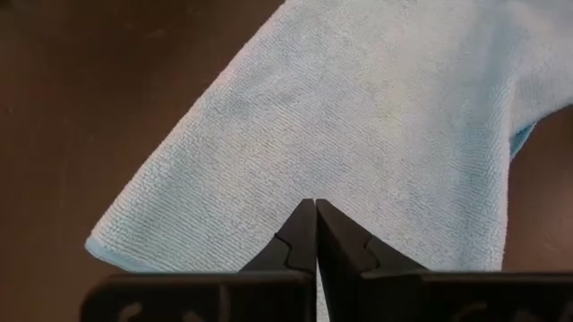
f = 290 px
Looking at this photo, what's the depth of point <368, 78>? 18.7cm from the camera.
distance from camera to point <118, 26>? Depth: 17.7cm.
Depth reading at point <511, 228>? 18.7cm, roughly.
